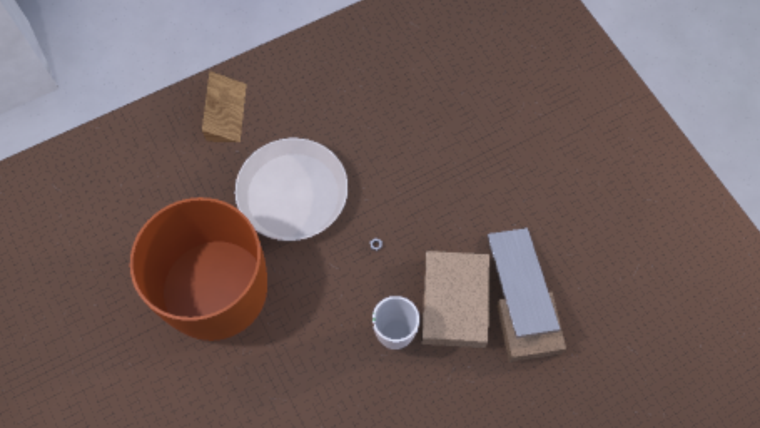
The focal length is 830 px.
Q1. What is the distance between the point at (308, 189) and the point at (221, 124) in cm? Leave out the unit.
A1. 13.8

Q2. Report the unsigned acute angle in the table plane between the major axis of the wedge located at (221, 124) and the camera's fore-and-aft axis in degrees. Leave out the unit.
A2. 2

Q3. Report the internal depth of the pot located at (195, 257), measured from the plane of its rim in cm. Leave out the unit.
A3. 10.6

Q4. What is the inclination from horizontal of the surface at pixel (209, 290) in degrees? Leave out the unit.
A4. 0

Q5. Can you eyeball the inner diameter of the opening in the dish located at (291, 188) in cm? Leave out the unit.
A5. 12.9

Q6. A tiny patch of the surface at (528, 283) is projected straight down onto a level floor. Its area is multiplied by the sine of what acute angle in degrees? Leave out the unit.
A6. 75

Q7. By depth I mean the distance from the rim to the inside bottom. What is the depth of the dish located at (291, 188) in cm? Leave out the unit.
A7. 1.9

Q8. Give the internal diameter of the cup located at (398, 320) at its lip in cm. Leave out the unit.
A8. 4.4

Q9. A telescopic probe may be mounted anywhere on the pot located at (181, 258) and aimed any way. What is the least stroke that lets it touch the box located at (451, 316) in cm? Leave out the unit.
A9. 17.6

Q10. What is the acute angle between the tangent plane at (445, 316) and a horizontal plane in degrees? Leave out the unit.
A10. 0

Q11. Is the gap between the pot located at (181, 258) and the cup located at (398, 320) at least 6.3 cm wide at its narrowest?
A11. yes

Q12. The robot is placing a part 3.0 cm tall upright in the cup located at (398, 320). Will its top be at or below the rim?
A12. yes

